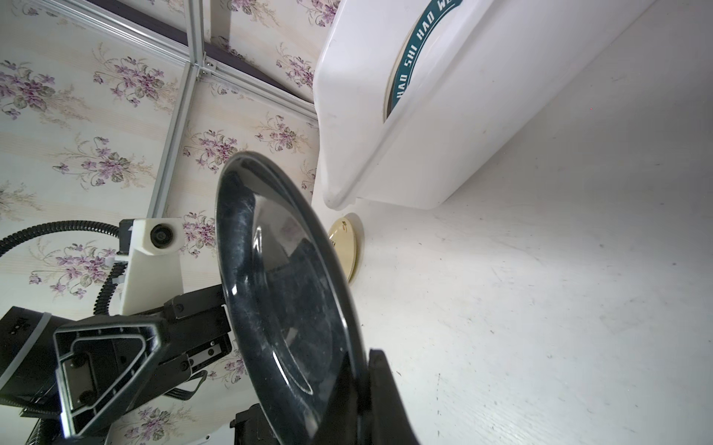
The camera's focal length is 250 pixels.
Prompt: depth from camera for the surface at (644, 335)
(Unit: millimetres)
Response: Depth: 159 millimetres.

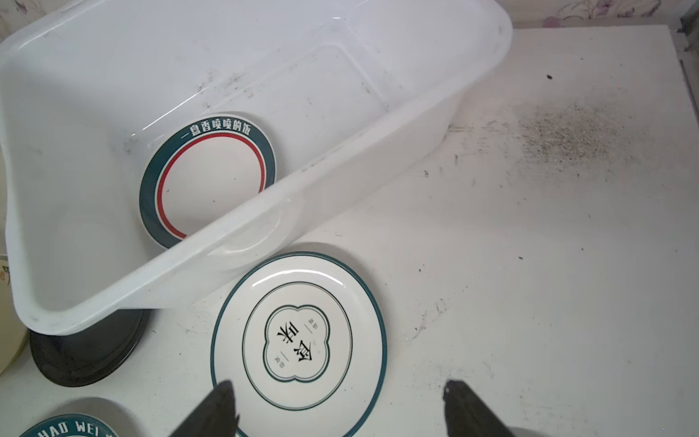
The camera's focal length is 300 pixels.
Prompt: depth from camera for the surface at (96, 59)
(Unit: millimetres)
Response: Depth: 346 millimetres.

